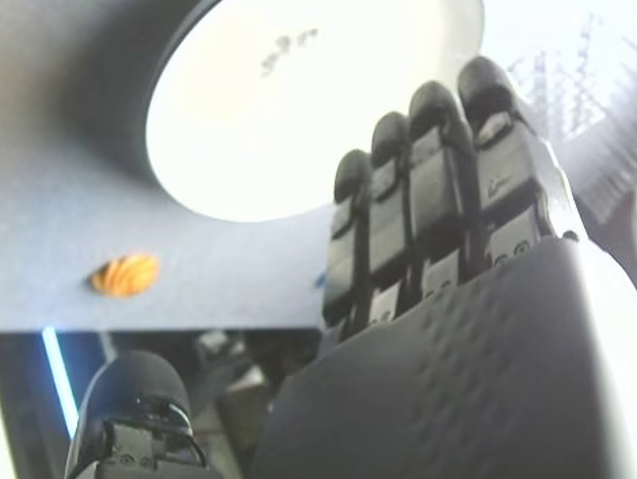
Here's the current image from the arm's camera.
Which lies at a shorter distance from the camera: the spot at pixel [564, 37] or the spot at pixel [57, 262]? Reply in plain English.
Answer:
The nearer one is the spot at pixel [57, 262].
Which sits closer to the camera, the spot at pixel [262, 258] or the spot at pixel [203, 179], in this frame? Reply in plain English.
Answer:
The spot at pixel [203, 179], by the look of it.
Please report the distance between the lens and the spot at pixel [30, 276]. Reply in plain English.
Answer:
About 28.9cm.
